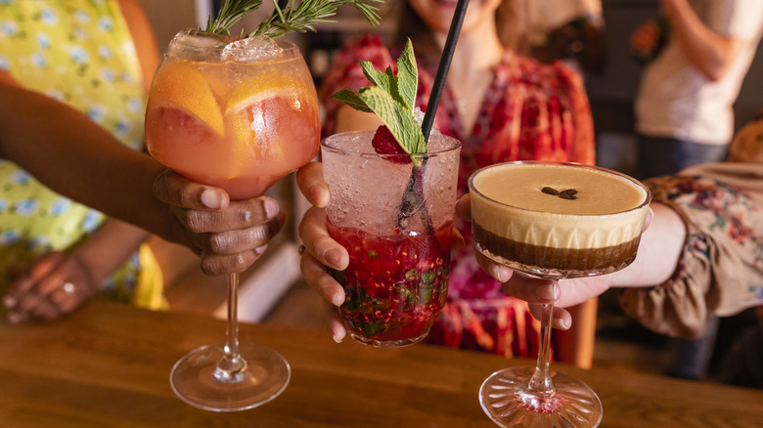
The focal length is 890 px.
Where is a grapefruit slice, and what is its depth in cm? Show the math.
Location: (187, 94)
Edge pixels: (158, 70), (224, 126)
Apparent span = sqrt((224 - 158)^2 + (126 - 70)^2) = 87 px
Physical span ≈ 5.0 cm
Distance from the camera = focal length * physical span / apparent span = 890 * 5.0 / 87 = 51.1 cm
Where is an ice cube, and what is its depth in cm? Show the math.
Location: (198, 45)
Edge pixels: (167, 47), (227, 44)
Apparent span = sqrt((227 - 167)^2 + (47 - 44)^2) = 60 px
Physical span ≈ 3.5 cm
Distance from the camera = focal length * physical span / apparent span = 890 * 3.5 / 60 = 51.9 cm
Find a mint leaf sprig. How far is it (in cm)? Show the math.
Location: (398, 123)
Edge pixels: (371, 63), (427, 233)
Apparent span = sqrt((427 - 371)^2 + (233 - 63)^2) = 179 px
Physical span ≈ 10.0 cm
Distance from the camera = focal length * physical span / apparent span = 890 * 10.0 / 179 = 49.7 cm
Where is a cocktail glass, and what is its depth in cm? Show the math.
Location: (240, 156)
Edge pixels: (231, 42), (231, 408)
Apparent span = 408 - 42 = 366 px
Physical span ≈ 21.6 cm
Distance from the camera = focal length * physical span / apparent span = 890 * 21.6 / 366 = 52.5 cm
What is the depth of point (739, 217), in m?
0.66
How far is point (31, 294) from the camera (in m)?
0.68
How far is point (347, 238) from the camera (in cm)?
53.5
